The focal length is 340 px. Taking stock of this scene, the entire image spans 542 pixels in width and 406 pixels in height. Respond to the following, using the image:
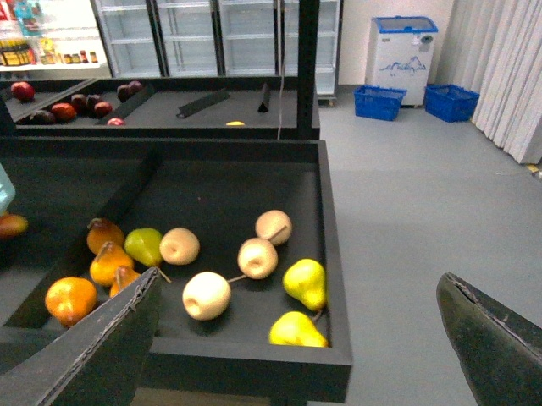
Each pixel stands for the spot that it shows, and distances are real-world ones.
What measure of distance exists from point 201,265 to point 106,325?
63.4 cm

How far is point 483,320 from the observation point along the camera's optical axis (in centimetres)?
8.1

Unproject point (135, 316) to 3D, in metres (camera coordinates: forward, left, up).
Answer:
(0.083, 0.033, -0.027)

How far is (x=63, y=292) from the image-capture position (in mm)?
553

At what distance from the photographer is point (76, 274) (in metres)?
0.666

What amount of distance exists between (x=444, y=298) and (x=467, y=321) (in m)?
0.011

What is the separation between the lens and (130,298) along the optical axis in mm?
83

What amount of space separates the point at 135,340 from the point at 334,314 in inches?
17.14

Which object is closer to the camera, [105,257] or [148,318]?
[148,318]

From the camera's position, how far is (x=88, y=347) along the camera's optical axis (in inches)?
2.67

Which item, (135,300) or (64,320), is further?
(64,320)

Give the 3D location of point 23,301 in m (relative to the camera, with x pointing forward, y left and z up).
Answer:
(0.543, 0.403, -0.154)

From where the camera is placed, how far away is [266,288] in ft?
2.098

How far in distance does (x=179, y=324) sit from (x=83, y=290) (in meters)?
0.174

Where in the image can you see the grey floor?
[424, 212]

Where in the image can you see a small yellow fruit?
[235,124]

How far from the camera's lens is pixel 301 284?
57.6 cm

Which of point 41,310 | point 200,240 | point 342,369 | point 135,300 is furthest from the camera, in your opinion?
point 200,240

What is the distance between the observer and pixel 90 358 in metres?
0.067
